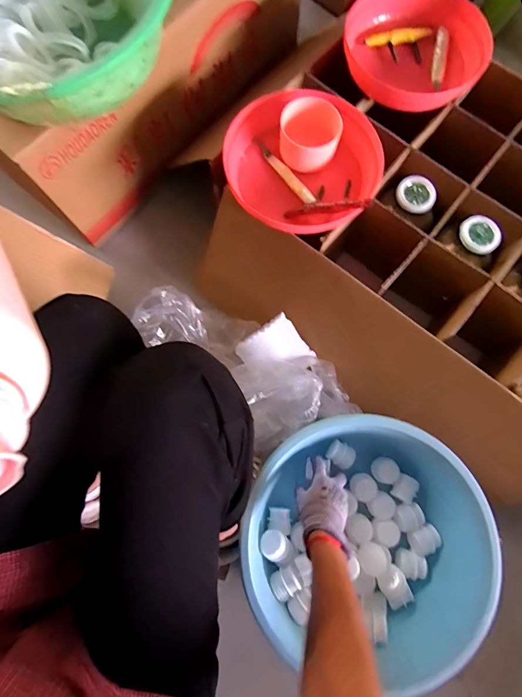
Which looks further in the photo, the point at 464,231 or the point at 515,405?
the point at 464,231

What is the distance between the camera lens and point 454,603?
0.587 metres

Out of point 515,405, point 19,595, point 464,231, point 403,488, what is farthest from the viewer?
point 403,488

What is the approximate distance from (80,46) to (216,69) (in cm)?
27.8

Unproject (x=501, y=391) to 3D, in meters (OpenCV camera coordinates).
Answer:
(0.350, 0.062, 0.535)

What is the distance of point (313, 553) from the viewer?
1.518 ft

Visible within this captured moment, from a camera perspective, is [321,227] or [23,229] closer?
[321,227]

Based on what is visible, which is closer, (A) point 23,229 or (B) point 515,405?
(B) point 515,405

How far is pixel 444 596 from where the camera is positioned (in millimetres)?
608

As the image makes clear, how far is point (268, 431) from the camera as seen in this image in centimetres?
62.7

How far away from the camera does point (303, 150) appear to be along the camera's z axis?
549 millimetres

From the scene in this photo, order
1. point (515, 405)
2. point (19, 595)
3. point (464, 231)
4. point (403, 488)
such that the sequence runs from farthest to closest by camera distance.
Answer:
point (403, 488) > point (464, 231) > point (515, 405) > point (19, 595)

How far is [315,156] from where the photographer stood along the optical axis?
0.555m

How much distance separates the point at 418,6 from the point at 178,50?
427 mm

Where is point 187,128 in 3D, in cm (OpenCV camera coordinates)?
(-15.7, -46.4, 77.2)

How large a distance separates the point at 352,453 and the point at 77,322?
0.526 meters

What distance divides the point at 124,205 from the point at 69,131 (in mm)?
214

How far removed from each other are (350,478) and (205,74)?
81.2cm

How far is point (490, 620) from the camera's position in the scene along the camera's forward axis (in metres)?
0.533

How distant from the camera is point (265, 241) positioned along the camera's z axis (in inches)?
24.04

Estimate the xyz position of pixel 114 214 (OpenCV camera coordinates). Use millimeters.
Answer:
(-301, -277, 755)

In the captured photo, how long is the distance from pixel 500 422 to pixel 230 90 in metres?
0.809

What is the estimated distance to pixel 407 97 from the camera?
0.607 metres
